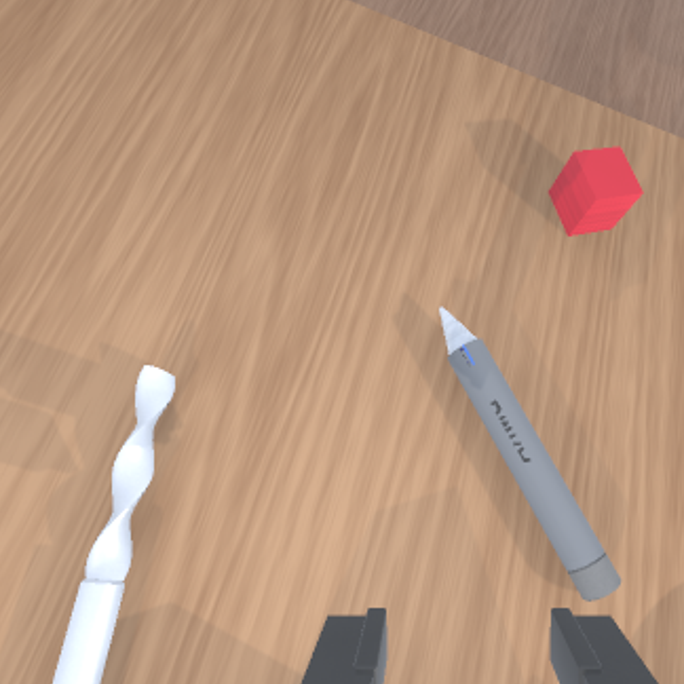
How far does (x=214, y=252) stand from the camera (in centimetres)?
23.0

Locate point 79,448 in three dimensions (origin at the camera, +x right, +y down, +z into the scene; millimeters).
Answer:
(-88, 39, 192)

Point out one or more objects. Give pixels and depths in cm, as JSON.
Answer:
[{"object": "cube", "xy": [594, 191], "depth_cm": 22.9}, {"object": "marker", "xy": [530, 463], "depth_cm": 18.3}]

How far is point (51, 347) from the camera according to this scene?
0.207m

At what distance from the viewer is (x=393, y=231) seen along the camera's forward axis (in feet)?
0.798

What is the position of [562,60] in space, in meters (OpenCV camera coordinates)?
(0.130, -0.161, 0.306)

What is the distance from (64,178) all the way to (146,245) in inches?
1.69

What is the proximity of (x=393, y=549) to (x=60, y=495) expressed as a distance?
0.114 m

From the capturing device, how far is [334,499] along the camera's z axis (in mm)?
189

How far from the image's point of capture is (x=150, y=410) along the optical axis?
18.9 cm

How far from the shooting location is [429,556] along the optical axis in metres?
0.181

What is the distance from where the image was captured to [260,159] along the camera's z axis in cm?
25.3

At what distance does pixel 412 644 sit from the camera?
16.8 centimetres
